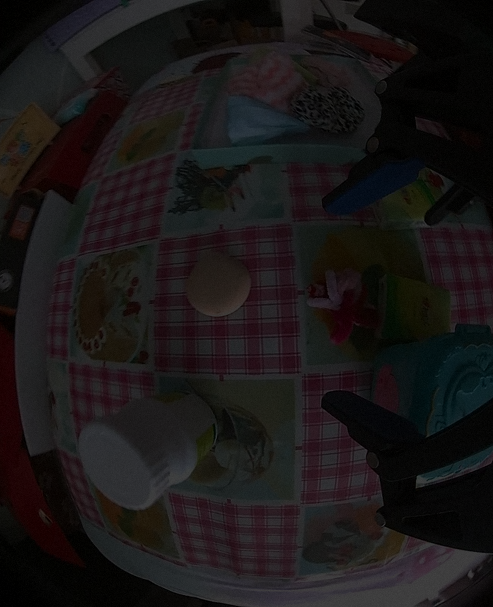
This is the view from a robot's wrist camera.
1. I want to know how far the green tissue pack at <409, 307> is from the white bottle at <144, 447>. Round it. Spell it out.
eighteen centimetres
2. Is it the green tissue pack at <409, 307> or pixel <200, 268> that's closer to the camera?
the green tissue pack at <409, 307>
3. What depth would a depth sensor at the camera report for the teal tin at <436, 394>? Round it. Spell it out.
eight centimetres
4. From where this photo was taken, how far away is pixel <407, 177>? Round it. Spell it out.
seven centimetres
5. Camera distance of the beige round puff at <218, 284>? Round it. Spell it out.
seventeen centimetres
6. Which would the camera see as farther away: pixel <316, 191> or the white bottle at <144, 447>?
pixel <316, 191>
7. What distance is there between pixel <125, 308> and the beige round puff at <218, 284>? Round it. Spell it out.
ten centimetres
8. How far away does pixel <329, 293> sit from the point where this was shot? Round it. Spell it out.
fifteen centimetres
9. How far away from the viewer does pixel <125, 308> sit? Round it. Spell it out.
nineteen centimetres
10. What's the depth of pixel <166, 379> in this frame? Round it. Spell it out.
eighteen centimetres
